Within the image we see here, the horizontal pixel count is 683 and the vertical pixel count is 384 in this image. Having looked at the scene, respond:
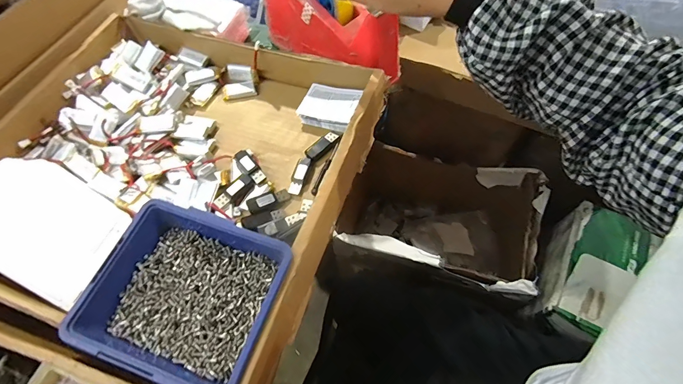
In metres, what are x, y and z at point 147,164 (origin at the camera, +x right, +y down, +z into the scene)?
(-0.209, -0.030, 0.371)

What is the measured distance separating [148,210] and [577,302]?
30.04 inches

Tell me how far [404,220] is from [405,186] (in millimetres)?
117

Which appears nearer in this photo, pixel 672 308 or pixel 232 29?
pixel 672 308

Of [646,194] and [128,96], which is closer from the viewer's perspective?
[646,194]

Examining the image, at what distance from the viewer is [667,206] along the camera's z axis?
9.04 inches

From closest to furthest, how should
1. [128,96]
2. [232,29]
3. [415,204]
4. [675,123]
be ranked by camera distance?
[675,123], [128,96], [232,29], [415,204]

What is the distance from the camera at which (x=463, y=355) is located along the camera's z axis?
1.400ft

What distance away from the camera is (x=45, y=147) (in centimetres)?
38.8

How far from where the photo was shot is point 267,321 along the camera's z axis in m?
0.260

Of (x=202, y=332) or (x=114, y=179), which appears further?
(x=114, y=179)

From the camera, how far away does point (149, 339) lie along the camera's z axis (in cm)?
27.2

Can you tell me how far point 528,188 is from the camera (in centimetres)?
80.0

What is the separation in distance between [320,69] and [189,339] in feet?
1.023

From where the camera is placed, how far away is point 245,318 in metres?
0.280

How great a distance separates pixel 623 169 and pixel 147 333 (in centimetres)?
39.9

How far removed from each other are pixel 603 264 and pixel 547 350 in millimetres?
377

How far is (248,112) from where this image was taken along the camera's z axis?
1.423 ft

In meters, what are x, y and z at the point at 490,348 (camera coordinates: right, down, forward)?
(0.187, 0.197, 0.431)

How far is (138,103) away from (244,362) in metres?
0.323

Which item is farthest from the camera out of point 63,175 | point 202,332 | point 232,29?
point 232,29

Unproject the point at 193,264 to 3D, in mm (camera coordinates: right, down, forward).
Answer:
(-132, 64, 305)

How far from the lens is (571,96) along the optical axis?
269 mm
